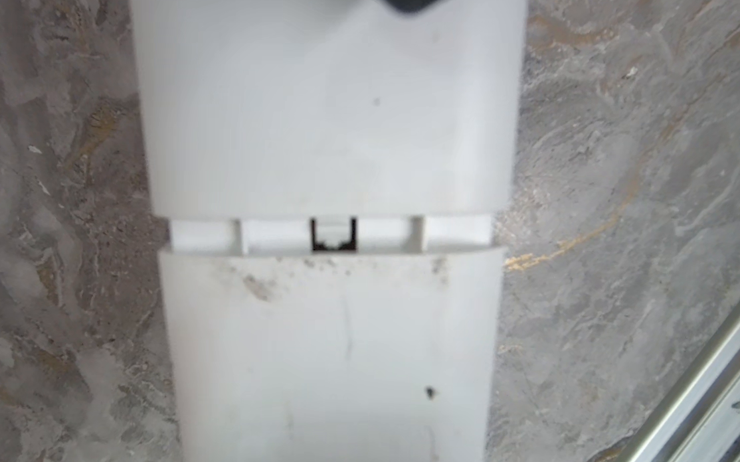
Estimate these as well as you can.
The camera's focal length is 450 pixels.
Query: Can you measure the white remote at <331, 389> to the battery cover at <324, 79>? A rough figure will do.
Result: Approximately 43 mm
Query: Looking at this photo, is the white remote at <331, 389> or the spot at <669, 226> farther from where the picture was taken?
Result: The spot at <669, 226>
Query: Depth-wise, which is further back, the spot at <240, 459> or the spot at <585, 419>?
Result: The spot at <585, 419>
